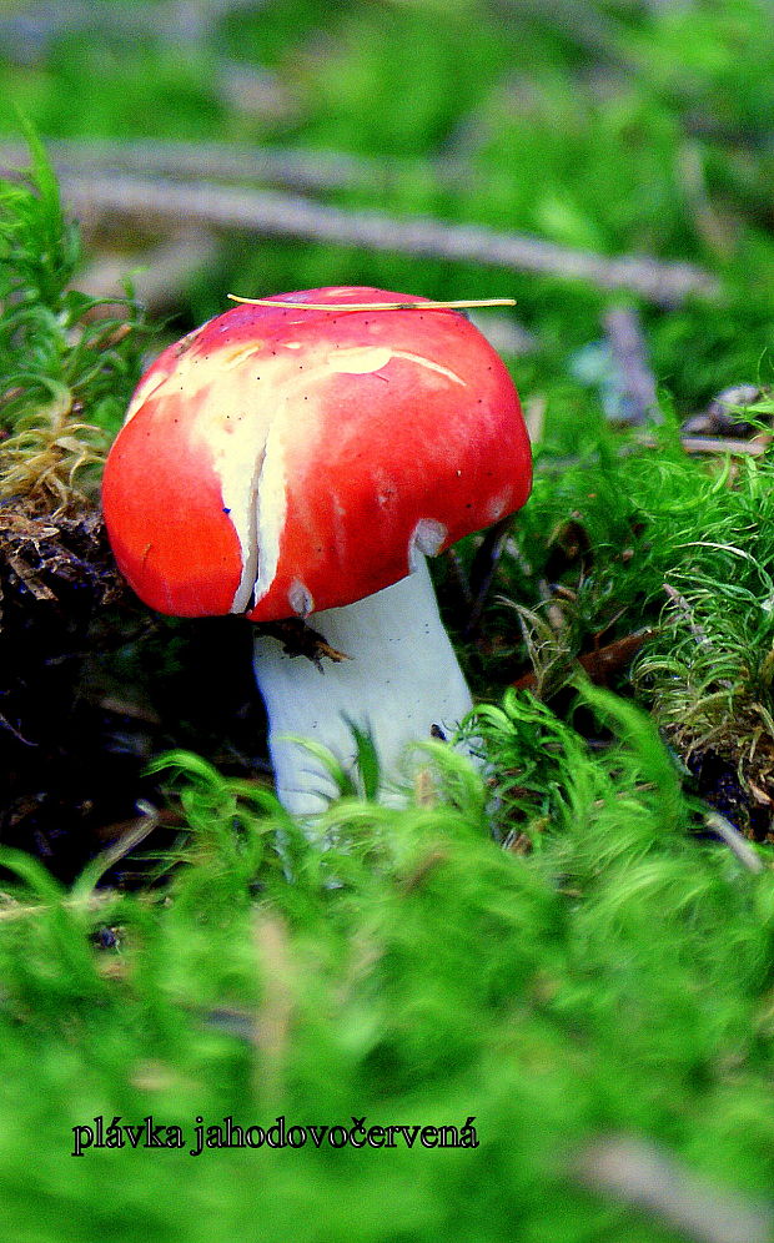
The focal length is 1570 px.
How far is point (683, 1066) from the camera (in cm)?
12.9
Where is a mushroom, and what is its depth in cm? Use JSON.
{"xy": [320, 504], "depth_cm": 15.6}
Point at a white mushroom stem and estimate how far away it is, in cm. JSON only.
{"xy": [362, 690], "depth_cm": 17.9}
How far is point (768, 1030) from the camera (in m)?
0.13
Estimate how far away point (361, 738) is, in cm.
17.6
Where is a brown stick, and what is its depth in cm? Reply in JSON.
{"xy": [377, 235], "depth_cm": 30.5}
